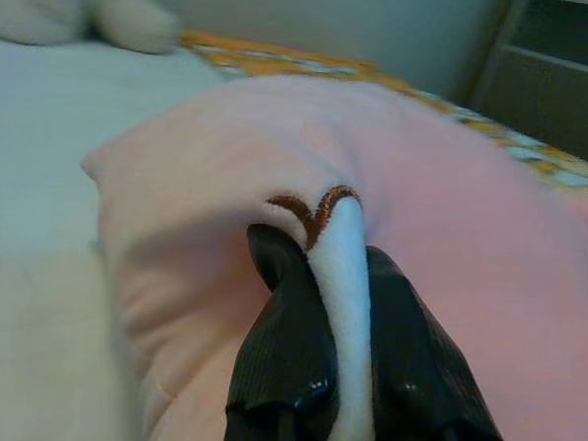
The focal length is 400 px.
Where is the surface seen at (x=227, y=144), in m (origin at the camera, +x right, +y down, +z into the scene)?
(-0.022, -0.024, 0.132)

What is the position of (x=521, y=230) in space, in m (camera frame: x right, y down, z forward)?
(0.092, 0.004, 0.163)

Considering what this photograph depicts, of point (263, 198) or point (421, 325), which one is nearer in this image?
point (421, 325)

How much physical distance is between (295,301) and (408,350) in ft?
0.063

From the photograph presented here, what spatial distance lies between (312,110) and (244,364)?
0.116 metres

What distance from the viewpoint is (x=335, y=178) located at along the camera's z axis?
0.290 feet

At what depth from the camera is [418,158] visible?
0.172 m

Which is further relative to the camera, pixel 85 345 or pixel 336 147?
pixel 85 345

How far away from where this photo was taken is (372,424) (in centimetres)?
6.0

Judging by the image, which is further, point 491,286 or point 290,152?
point 491,286

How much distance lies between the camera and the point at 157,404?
13.3 cm

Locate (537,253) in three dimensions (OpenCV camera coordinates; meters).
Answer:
(0.095, 0.013, 0.156)

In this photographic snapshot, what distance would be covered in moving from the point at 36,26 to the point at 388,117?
42.80 inches

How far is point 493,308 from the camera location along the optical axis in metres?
0.128

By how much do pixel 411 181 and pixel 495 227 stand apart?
1.52 inches

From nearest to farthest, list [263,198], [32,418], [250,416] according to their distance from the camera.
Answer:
[250,416]
[263,198]
[32,418]

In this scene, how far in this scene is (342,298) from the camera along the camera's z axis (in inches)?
2.59

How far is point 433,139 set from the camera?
0.189 m

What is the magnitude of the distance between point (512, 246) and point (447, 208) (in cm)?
2.9

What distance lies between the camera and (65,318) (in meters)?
0.345

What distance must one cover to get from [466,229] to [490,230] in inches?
0.50

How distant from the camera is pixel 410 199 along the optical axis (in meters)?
0.150

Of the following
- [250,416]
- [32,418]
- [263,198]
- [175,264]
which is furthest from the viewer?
[32,418]
